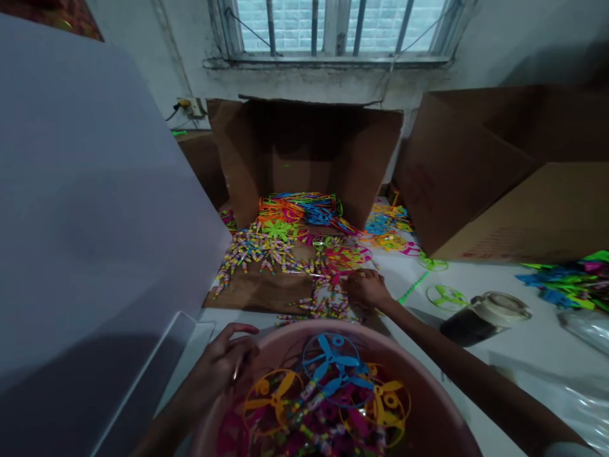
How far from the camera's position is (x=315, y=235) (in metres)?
0.760

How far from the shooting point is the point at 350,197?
75.9 centimetres

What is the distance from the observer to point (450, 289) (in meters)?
0.568

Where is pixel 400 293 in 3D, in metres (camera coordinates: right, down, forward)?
(0.268, 0.239, 0.556)

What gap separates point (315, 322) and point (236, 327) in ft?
0.472

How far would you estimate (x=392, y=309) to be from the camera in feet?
1.353

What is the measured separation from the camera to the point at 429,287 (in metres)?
0.575

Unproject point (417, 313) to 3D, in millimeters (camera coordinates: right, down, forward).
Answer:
(290, 289, 512)

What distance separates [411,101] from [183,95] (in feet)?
3.103

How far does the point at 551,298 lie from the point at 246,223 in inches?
38.81

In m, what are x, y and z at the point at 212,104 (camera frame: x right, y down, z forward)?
(-0.207, -0.369, 0.445)

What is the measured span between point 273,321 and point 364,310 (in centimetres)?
22.9

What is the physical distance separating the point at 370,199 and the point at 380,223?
24.3 cm

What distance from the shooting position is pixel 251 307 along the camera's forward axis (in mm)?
506

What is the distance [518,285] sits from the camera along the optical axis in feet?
1.971

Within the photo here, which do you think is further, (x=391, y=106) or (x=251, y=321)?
(x=391, y=106)

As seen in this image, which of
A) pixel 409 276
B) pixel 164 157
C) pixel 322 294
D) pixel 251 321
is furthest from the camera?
pixel 409 276

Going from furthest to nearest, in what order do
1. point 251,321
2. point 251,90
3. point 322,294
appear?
point 251,90, point 322,294, point 251,321

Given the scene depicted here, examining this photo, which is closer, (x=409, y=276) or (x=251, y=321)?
(x=251, y=321)

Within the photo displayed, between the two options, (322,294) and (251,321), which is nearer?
(251,321)

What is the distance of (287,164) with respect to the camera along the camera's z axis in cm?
98.7

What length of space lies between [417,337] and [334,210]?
0.600 m

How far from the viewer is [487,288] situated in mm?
587
